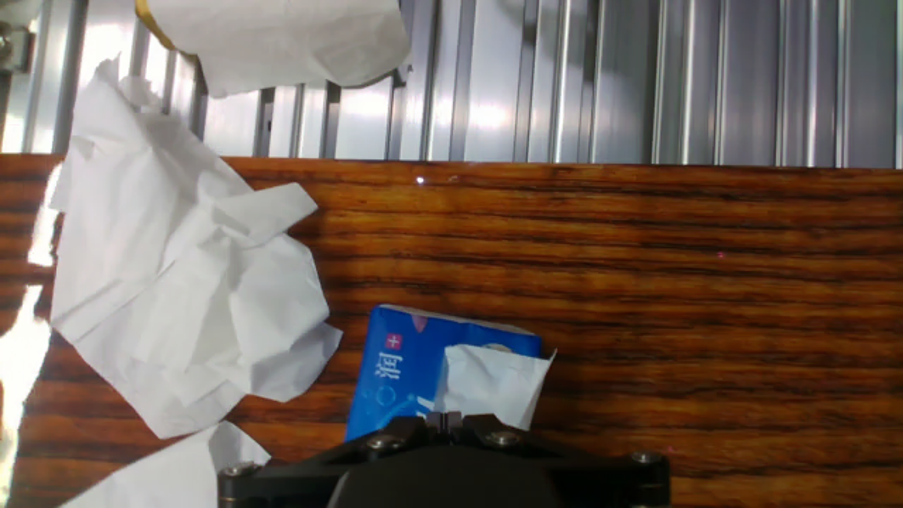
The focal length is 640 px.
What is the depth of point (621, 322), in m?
0.385
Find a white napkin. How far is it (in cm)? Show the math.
Position in the image: (189, 312)
Opposite edges: (55, 194), (319, 372)
Size in the image = √((319 − 55)² + (372 − 194)²) = 318 px
True size ≈ 18.8 cm
Depth = focal length × true size / size in the image = 640 × 18.8 / 318 = 37.8 cm
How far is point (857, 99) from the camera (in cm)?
40.5
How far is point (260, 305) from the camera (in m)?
0.352
